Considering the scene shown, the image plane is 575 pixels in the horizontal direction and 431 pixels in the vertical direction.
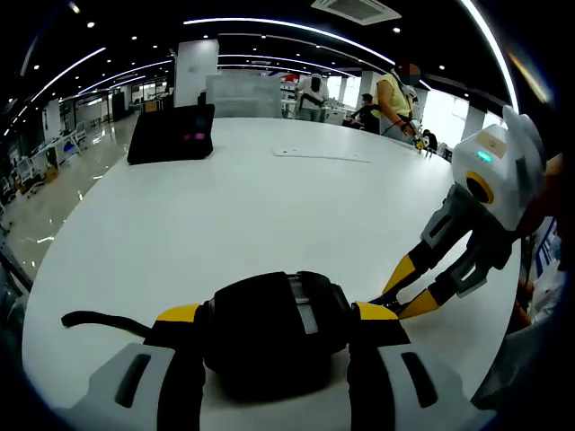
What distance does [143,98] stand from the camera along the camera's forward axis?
3.647 meters

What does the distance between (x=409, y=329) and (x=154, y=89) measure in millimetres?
6591

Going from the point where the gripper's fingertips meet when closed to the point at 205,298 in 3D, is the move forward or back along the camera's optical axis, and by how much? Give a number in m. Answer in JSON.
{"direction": "forward", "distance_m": 0.035}

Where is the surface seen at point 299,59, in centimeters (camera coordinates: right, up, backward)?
(57.1, 550.0, -482.0)

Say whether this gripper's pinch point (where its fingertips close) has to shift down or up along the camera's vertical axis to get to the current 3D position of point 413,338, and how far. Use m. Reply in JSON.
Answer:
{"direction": "down", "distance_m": 0.065}

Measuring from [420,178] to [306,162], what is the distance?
42.9 cm

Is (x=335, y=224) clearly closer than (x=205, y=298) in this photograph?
No

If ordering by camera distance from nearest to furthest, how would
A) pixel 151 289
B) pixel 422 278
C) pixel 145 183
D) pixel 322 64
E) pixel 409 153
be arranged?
pixel 151 289 < pixel 422 278 < pixel 145 183 < pixel 409 153 < pixel 322 64

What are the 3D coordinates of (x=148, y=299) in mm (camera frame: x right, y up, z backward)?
(-127, -76, -134)

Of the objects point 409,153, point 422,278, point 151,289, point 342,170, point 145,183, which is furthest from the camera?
point 409,153

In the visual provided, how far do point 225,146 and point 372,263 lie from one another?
1.487 feet

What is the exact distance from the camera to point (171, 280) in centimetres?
15.7

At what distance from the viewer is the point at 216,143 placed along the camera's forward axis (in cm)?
49.7

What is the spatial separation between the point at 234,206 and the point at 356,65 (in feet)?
24.052

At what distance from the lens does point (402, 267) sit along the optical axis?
0.157 meters

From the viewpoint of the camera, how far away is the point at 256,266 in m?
0.190

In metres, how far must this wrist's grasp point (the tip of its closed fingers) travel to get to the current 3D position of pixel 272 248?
0.102

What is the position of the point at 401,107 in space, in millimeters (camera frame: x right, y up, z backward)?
(940, 889, -1099)

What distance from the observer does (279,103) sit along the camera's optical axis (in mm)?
1021

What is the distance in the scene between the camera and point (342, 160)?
0.496 m

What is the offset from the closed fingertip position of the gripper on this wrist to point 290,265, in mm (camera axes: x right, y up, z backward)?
(4, 9, -82)

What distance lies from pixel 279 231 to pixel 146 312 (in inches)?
7.06

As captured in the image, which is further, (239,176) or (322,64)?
(322,64)

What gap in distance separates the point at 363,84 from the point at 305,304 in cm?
729.9

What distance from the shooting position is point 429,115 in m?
3.751

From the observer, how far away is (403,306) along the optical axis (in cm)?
14.5

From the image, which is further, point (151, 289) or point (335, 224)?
point (335, 224)
